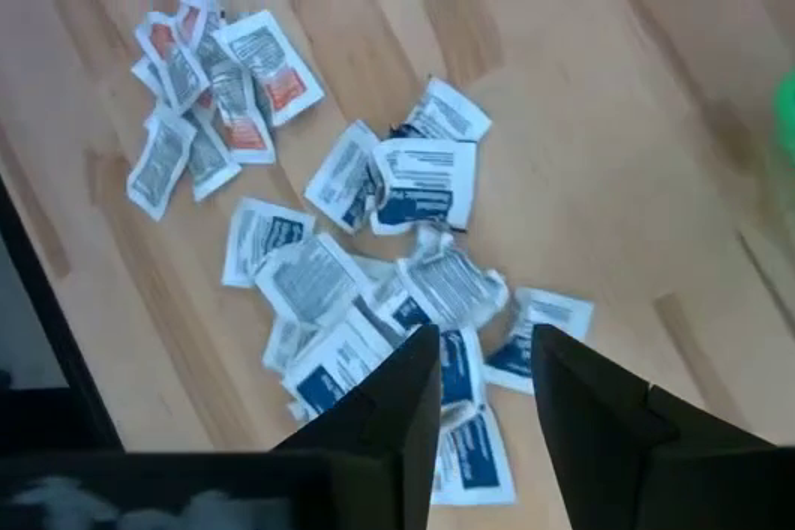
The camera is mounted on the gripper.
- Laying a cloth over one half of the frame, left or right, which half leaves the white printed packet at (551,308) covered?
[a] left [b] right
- b
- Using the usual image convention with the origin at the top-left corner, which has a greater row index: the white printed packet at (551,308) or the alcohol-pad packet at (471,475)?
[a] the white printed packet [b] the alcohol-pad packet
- b
